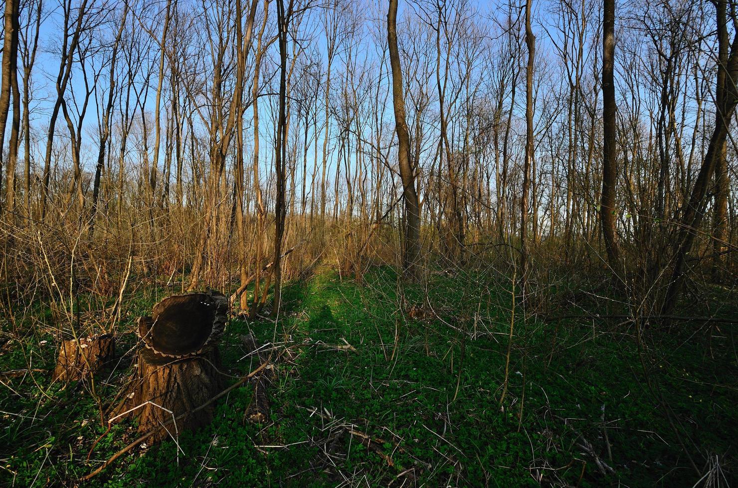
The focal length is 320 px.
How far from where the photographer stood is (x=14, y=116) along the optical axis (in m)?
5.58

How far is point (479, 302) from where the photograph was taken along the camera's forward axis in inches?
96.3

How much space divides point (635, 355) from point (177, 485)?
3.49m

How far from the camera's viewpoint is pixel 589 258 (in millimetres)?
4672

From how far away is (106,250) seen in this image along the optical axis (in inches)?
149

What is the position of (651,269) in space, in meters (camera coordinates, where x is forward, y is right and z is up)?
(2.98, 2.62, -0.24)

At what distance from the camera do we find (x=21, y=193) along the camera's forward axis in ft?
18.1

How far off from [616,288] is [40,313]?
605 centimetres

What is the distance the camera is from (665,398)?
2.24 m

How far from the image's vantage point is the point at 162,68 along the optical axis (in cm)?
920

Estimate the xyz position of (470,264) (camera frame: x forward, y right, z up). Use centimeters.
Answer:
(316, 100, -20)

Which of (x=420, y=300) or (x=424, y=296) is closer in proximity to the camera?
(x=424, y=296)

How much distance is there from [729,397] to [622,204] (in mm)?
2034

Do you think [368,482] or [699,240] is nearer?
[368,482]

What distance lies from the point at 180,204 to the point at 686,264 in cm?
575

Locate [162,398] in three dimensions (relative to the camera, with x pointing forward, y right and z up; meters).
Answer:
(1.88, -1.21, -0.91)

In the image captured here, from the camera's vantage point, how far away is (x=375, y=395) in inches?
93.0

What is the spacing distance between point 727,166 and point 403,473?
4370mm

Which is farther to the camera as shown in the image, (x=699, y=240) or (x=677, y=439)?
(x=699, y=240)

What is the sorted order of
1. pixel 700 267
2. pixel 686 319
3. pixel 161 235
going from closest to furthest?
pixel 686 319, pixel 700 267, pixel 161 235

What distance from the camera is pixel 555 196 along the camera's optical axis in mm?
6469

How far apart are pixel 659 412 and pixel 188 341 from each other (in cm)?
300

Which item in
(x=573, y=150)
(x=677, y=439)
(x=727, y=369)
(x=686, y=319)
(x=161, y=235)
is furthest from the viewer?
(x=573, y=150)
